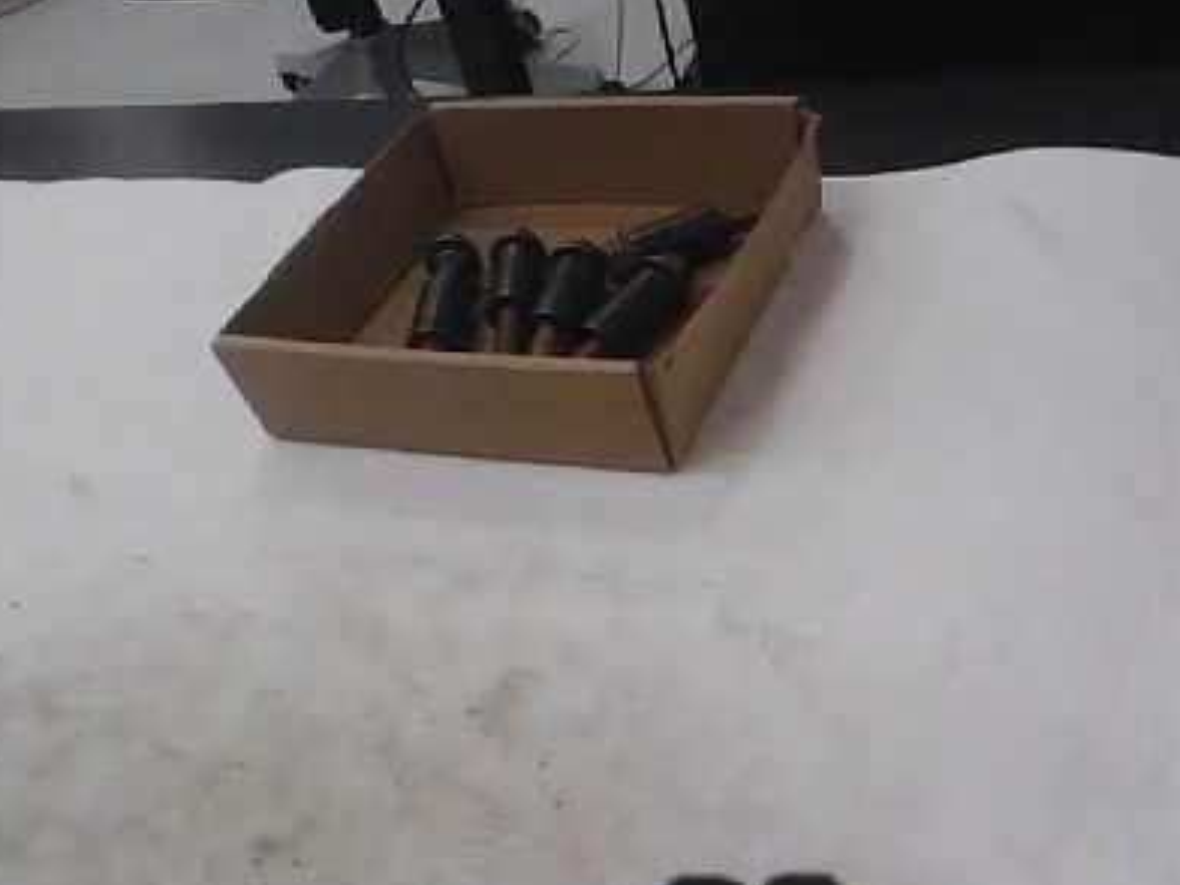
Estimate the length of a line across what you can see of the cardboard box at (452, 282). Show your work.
Physical size ~ 17.0 cm
Endpoints: (266, 282), (778, 282)
Size in the image = 778 - 266 = 512 px
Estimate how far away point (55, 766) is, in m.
0.396
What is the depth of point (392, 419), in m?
0.464
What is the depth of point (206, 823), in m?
0.372
